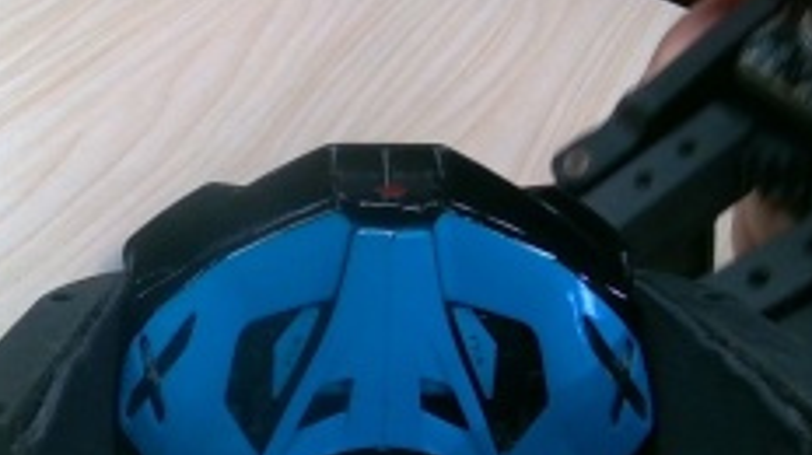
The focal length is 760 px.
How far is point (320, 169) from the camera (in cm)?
8.1
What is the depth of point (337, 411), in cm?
7.8
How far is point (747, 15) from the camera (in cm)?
14.5
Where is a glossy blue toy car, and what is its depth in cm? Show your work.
Position in the image: (383, 393)
Edges: (120, 418), (649, 418)
Size in the image = 649 - 120 = 529 px
Physical size ≈ 5.8 cm
Depth = focal length × physical size / size in the image = 760 × 5.8 / 529 = 8.3 cm
